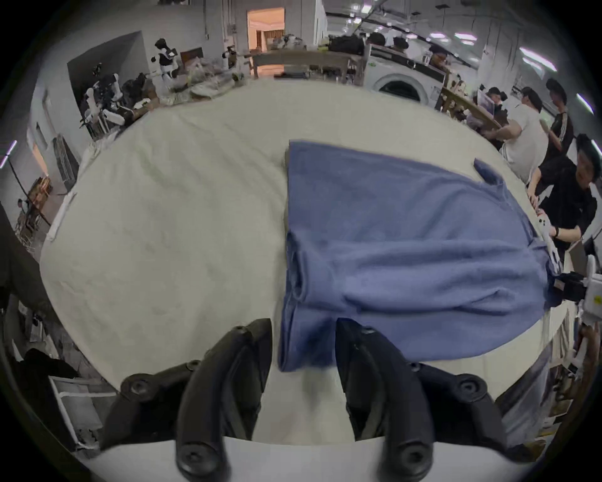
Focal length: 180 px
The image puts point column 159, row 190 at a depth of 8.0 in.
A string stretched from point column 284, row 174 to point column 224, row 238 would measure 4.2 in.
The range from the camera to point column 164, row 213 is 7.2 in.
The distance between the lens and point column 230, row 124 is 11.7 in.
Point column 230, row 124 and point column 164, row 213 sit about 9.2 in from each other.
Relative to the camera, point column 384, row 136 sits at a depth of 11.7 in.
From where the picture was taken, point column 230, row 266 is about 6.3 in away.
